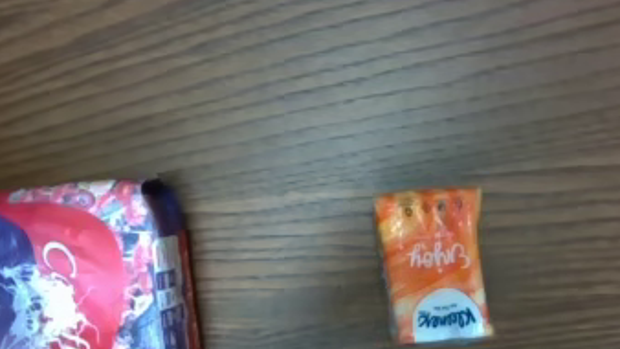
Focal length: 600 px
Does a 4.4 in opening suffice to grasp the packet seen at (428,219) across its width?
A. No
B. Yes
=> B. Yes
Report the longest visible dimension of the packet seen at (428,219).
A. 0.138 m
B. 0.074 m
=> B. 0.074 m
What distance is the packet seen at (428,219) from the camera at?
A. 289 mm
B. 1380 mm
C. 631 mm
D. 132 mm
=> A. 289 mm
